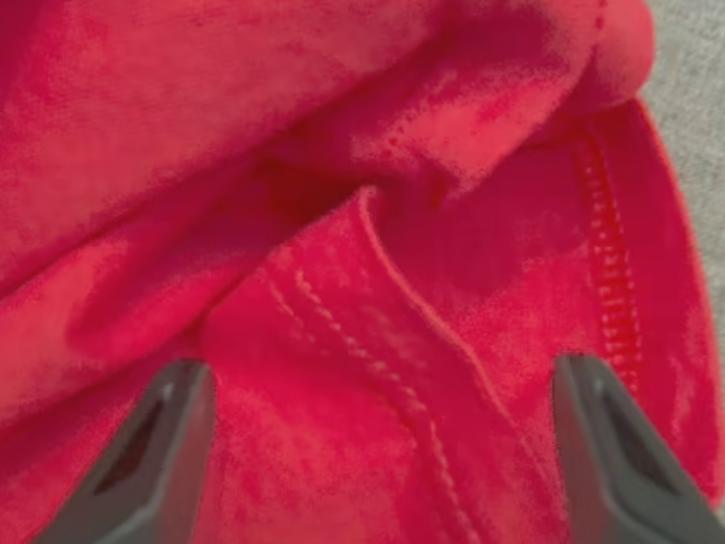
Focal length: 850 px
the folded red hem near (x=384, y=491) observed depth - 10.9 centimeters.
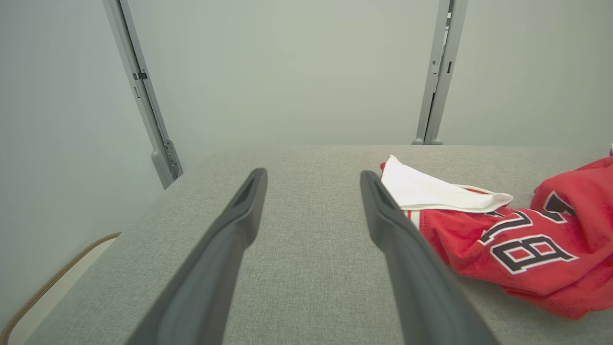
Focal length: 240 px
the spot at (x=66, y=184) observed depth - 51.3 centimeters.
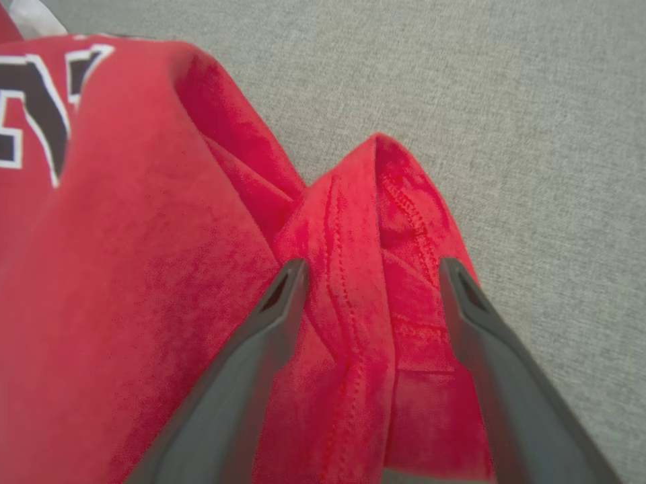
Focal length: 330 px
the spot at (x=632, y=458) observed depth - 9.5 centimeters.
